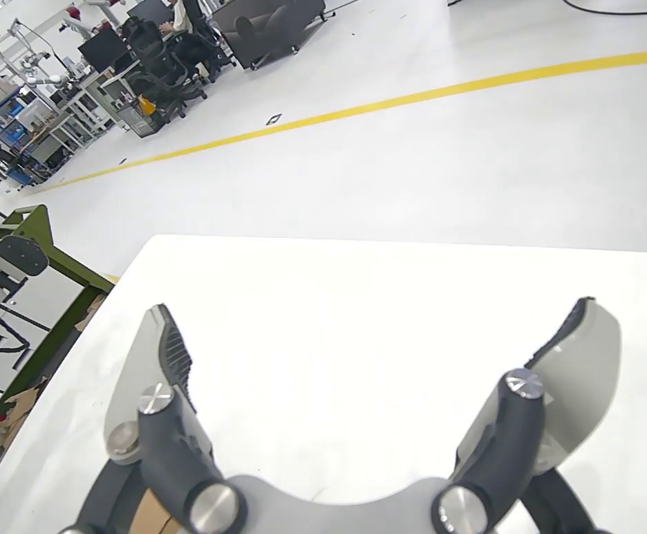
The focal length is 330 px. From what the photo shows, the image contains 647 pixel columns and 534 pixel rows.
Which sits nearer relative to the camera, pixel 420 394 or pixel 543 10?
pixel 420 394

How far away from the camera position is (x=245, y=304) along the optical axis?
50.5 cm

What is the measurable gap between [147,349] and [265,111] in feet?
9.644

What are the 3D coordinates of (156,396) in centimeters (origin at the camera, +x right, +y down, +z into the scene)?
(-4.2, 3.2, 8.3)

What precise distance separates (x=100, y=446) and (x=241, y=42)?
3.657 metres

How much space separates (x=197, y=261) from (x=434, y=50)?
2092 mm

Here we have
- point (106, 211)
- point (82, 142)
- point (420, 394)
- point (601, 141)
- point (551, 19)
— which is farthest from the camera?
point (82, 142)

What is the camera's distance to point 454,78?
1700 mm

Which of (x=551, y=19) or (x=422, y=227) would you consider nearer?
(x=422, y=227)

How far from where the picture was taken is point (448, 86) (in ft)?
5.509

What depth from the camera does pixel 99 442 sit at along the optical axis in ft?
1.605

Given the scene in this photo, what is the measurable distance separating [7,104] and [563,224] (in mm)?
6673

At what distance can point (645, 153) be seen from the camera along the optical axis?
0.929 m

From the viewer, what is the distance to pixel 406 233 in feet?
4.023

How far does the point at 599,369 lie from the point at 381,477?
0.856ft

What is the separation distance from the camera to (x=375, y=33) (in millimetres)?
2615

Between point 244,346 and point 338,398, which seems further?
point 244,346

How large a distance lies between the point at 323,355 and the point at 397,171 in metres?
1.255

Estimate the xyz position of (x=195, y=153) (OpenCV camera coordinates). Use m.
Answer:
(-1.089, -0.938, 2.886)

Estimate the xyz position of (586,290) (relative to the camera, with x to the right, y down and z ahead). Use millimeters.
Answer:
(237, 21, 272)

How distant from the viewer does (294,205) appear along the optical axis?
66.96 inches

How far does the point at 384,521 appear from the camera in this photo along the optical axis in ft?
0.168

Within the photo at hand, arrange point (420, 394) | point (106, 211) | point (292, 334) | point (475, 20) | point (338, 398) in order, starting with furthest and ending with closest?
point (106, 211) > point (475, 20) > point (292, 334) > point (338, 398) > point (420, 394)
